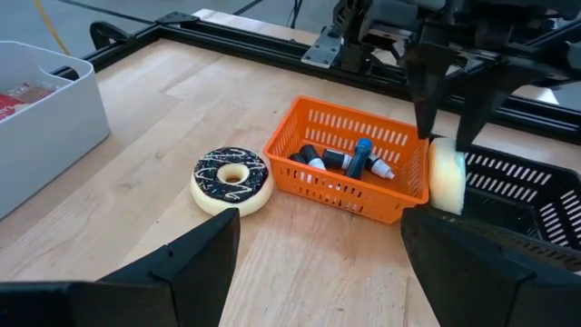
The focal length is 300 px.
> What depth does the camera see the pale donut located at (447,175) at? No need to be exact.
25 cm from the camera.
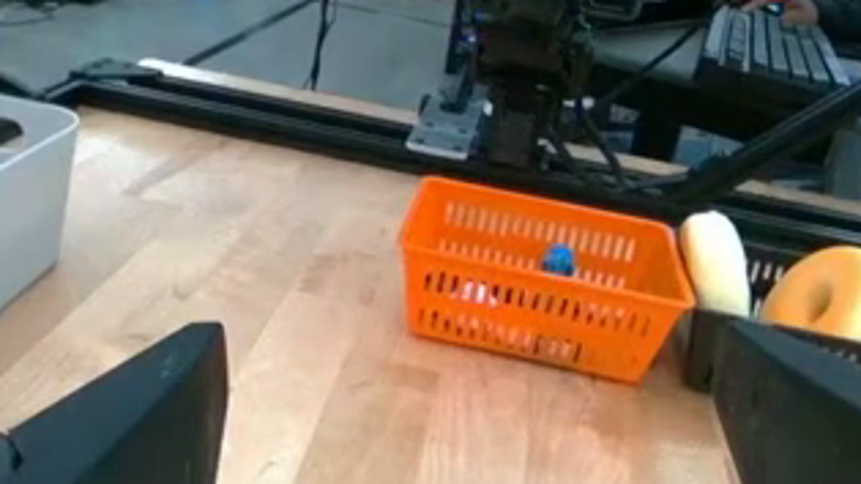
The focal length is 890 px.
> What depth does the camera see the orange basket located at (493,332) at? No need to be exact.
47 cm from the camera.
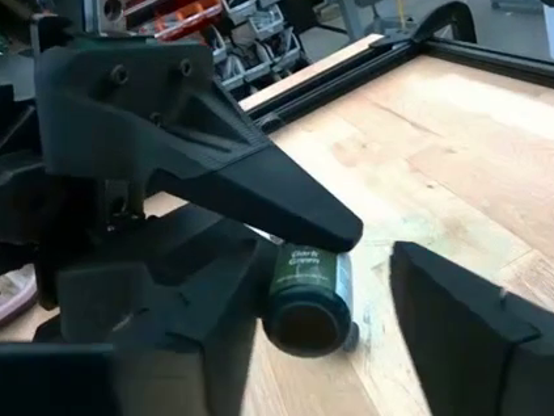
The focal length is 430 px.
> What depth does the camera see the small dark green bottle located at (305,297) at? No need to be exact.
8 cm from the camera.
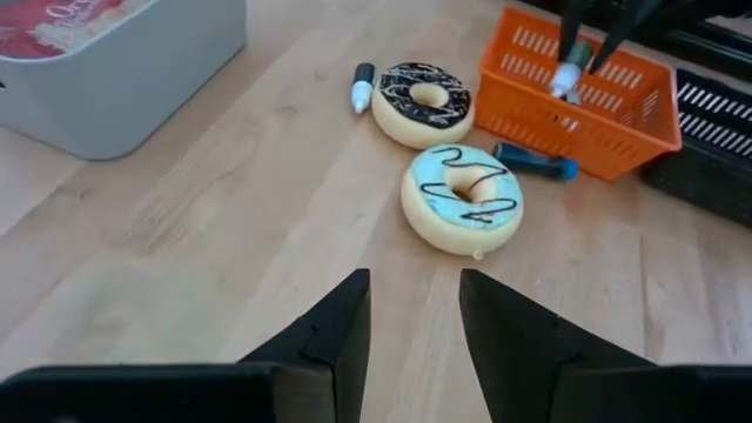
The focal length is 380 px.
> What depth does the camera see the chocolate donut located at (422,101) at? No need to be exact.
31 cm from the camera.
